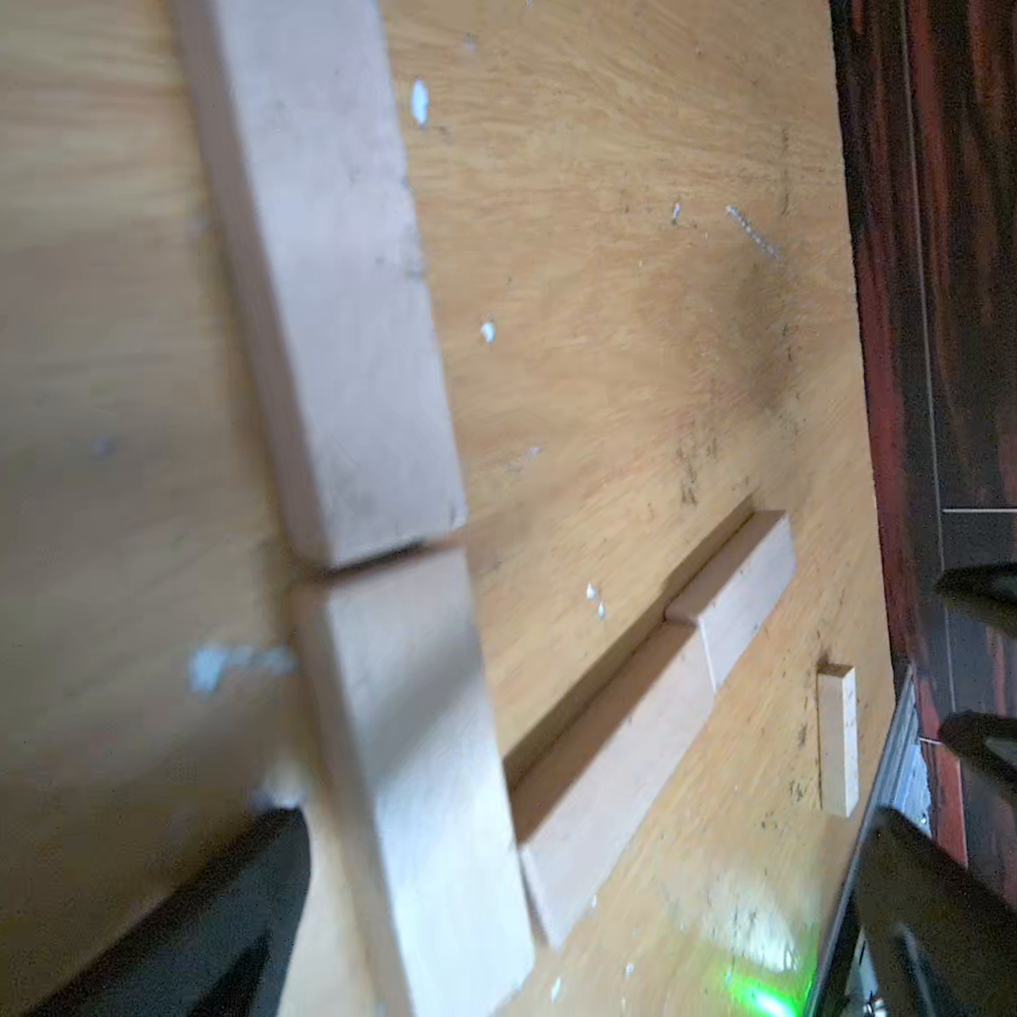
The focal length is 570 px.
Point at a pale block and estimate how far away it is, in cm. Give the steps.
Location: (384, 623)
Endpoints: (333, 805), (502, 774)
Size in the image = sqrt((502 - 333)^2 + (805 - 774)^2) = 172 px
True size: about 3.2 cm
Distance = focal length * true size / size in the image = 570 * 3.2 / 172 = 10.6 cm
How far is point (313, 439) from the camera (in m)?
0.089
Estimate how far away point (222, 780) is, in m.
0.088
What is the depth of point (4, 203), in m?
0.069
